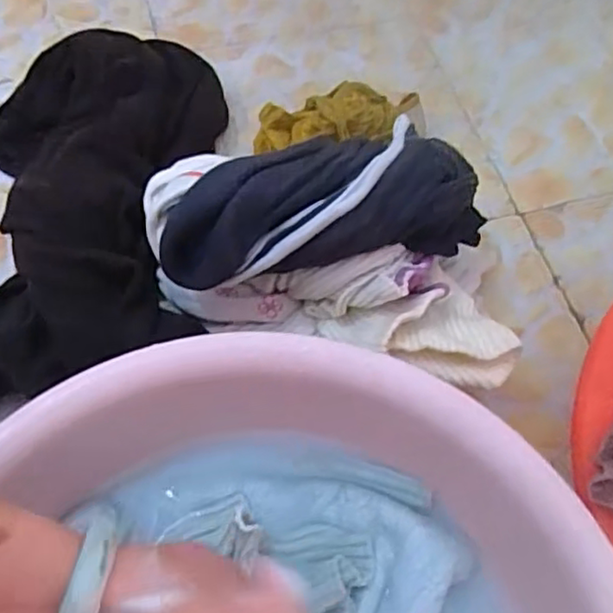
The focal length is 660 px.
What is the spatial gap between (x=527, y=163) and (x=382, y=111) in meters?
0.168

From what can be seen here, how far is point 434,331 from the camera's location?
0.475 m

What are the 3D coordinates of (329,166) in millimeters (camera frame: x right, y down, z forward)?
(15, -93, 436)

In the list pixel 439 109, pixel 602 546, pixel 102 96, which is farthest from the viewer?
pixel 439 109

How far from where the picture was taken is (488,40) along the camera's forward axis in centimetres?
74.7

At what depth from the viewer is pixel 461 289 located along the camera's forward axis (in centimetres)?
51.0

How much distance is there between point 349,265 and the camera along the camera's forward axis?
46.7 cm

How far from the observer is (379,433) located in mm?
416

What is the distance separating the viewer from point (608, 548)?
1.157ft

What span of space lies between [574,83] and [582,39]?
0.071 meters

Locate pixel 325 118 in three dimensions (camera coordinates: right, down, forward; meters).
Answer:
(0.017, -0.162, 0.567)

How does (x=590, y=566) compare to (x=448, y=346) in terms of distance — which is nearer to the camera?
(x=590, y=566)

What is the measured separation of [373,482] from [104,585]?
19.9 centimetres

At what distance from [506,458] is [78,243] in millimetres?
344

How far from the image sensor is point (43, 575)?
273 mm

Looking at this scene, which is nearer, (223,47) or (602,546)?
(602,546)

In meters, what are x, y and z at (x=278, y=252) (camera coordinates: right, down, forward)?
(-0.019, -0.037, 0.444)

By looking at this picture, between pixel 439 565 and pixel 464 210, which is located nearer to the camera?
pixel 439 565

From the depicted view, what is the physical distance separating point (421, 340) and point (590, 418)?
0.395 ft

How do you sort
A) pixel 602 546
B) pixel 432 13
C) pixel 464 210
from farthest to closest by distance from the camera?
pixel 432 13 > pixel 464 210 > pixel 602 546

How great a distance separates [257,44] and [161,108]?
0.186m

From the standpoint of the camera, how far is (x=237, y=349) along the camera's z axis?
0.394 meters

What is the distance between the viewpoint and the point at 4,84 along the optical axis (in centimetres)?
69.1
